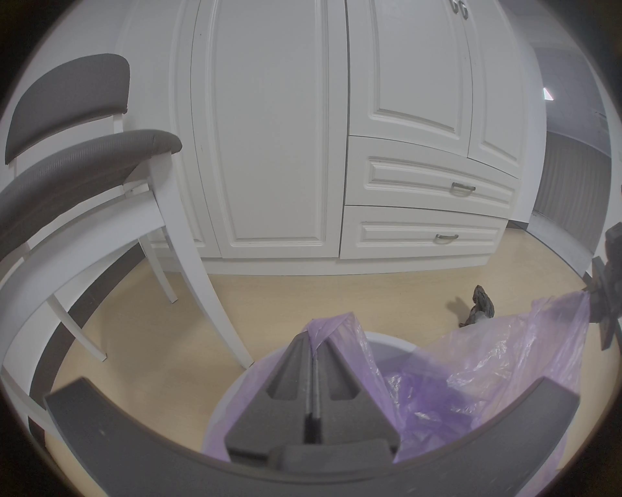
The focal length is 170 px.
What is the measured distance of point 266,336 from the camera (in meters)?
0.395

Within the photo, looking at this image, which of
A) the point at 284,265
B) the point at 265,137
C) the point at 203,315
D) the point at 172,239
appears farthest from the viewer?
the point at 284,265

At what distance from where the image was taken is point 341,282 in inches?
22.51

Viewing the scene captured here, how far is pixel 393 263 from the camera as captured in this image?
22.69 inches

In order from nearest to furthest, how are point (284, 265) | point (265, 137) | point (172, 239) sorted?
point (172, 239)
point (265, 137)
point (284, 265)

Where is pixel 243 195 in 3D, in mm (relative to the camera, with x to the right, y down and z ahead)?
(-186, -149, 436)

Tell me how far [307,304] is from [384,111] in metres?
0.570

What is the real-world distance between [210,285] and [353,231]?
16.18 inches

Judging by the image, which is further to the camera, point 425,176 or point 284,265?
point 284,265

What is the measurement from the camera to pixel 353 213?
46.6 cm

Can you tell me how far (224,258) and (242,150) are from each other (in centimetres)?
35.8

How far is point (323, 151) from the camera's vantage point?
380mm

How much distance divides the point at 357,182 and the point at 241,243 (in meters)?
0.398

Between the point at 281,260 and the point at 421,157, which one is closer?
the point at 421,157

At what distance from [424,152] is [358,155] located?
192 millimetres

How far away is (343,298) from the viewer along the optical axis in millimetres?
511

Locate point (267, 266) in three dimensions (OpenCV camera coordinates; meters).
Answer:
(-0.151, 0.060, 0.575)

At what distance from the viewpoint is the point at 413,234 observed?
0.501 metres

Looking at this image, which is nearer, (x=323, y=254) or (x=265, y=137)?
(x=265, y=137)

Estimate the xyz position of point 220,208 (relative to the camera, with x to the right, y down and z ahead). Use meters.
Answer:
(-0.264, -0.120, 0.452)

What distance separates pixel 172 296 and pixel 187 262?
18.20 inches

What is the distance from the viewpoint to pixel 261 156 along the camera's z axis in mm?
382

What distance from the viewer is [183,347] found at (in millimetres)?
338
